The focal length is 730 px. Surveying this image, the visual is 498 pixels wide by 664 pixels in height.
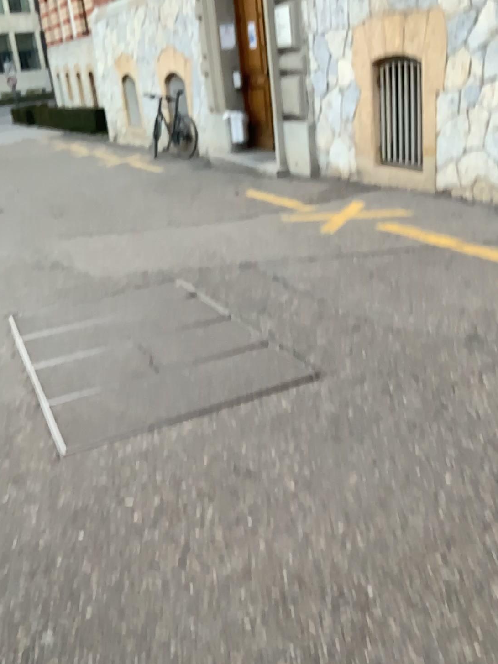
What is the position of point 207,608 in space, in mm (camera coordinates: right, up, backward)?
(-110, -734, -1937)

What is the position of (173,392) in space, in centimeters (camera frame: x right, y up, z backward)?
(-34, -27, -328)

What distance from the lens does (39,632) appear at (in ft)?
6.42

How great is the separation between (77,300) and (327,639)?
350 cm

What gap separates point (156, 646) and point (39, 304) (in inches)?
134

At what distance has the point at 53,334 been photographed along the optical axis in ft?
14.0

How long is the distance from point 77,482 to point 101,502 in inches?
7.9

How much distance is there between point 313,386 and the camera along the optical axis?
124 inches

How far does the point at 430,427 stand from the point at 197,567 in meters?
1.04

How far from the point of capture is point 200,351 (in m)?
3.71

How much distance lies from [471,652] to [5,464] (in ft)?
6.35

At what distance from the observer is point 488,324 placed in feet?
11.5

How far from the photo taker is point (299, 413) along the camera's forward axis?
2917 millimetres

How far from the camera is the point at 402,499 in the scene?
2.26m

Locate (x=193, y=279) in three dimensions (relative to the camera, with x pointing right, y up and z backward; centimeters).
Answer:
(-37, 35, -497)

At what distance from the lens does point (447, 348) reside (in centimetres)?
331

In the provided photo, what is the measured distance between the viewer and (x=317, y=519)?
2228 millimetres
